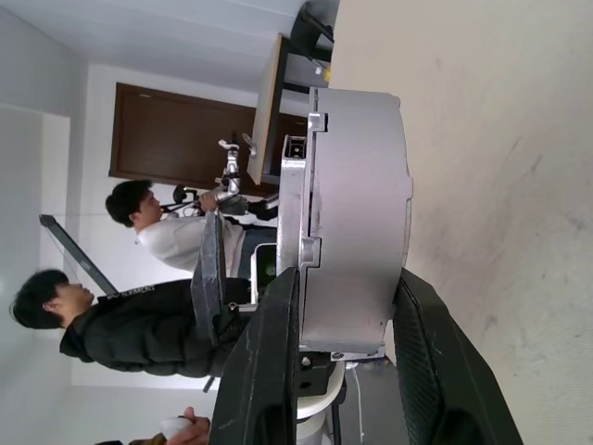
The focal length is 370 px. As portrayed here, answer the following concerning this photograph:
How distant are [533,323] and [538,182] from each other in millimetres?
67

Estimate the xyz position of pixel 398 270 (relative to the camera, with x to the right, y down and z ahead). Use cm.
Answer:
(2.6, 1.2, 8.7)

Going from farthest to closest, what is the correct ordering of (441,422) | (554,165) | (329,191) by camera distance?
(554,165)
(329,191)
(441,422)

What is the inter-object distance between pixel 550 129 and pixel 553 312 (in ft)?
0.28

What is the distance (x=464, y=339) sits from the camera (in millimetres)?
72

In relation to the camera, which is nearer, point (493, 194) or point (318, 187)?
point (318, 187)

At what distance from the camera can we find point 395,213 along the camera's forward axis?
87mm

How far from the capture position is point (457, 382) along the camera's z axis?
0.212ft

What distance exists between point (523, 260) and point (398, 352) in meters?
0.13

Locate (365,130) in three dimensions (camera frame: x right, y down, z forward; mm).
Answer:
(19, -23, 94)

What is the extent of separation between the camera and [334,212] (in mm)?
86

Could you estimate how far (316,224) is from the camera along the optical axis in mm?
87

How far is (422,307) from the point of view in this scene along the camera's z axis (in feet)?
0.25

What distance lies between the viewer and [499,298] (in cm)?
19.1

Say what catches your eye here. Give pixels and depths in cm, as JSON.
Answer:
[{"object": "lid", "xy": [291, 184], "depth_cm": 10.1}]

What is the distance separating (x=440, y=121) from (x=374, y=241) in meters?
0.21

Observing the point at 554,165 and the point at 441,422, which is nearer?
the point at 441,422

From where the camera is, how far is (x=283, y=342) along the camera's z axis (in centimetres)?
7.0
